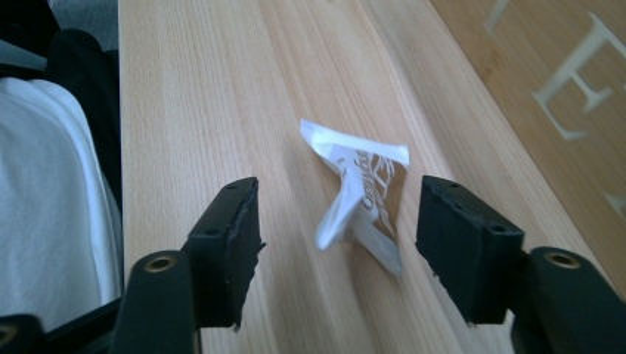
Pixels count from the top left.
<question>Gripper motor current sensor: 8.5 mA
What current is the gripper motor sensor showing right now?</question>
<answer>8.5 mA</answer>
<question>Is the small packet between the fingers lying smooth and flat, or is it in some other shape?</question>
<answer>Crumpled and twisted</answer>
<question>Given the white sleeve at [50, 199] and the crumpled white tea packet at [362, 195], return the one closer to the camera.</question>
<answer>The crumpled white tea packet</answer>
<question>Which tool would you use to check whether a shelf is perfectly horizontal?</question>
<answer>A spirit level</answer>
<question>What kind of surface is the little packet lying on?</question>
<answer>It is lying on a light wooden surface with visible grain.</answer>
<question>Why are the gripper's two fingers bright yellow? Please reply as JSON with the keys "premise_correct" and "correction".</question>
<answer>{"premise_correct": false, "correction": "The gripper's fingers are black, not bright yellow."}</answer>
